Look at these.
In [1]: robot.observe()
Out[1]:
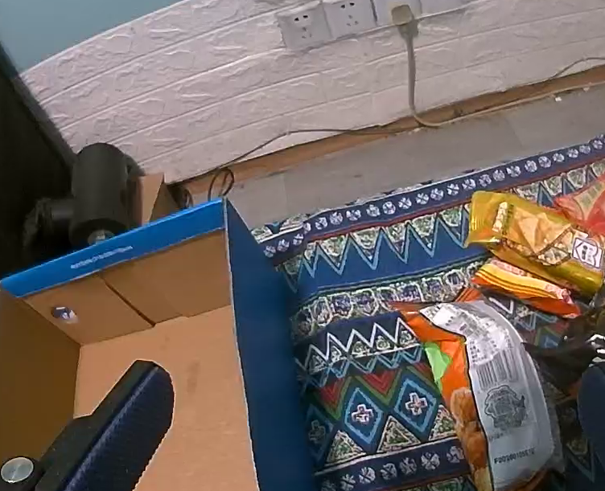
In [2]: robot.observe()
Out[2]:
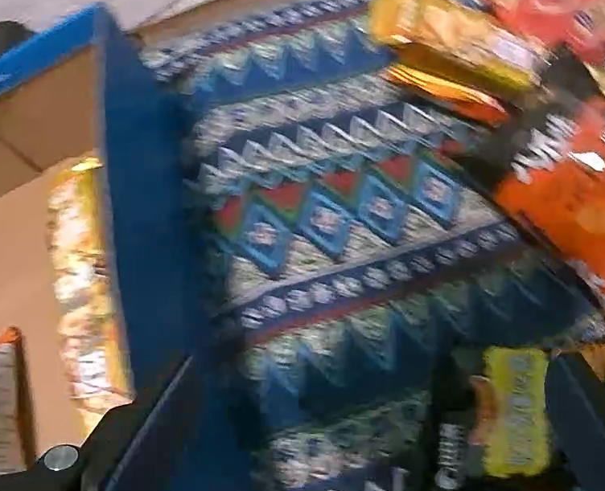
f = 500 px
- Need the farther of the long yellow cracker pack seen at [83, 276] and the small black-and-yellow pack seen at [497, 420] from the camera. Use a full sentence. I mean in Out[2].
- Between the long yellow cracker pack seen at [83, 276] and the small black-and-yellow pack seen at [497, 420], the object deeper in the scene is the long yellow cracker pack.
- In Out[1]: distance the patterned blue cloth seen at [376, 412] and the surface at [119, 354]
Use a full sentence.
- Going straight from the patterned blue cloth seen at [376, 412] to the surface at [119, 354] covers 24.0 centimetres.
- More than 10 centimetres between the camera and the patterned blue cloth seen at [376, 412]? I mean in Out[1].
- yep
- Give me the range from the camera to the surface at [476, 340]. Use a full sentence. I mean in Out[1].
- From the lens, the surface at [476, 340] is about 28.3 centimetres away.
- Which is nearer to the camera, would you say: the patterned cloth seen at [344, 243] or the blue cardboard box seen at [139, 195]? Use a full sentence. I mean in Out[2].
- Of the patterned cloth seen at [344, 243] and the blue cardboard box seen at [139, 195], nearest the camera position is the blue cardboard box.
